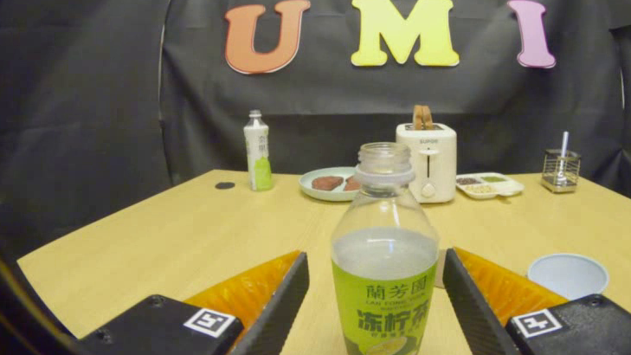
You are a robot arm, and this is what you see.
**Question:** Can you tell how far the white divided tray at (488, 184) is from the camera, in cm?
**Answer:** 53.3 centimetres

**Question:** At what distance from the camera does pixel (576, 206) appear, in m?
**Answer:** 0.358 metres

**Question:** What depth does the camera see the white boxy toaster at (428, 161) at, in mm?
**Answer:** 465 millimetres

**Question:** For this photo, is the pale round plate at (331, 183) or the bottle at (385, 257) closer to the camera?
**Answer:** The bottle

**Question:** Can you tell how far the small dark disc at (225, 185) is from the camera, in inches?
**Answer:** 27.9 inches

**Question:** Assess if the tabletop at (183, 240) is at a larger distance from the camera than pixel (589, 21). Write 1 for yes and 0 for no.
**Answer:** 0

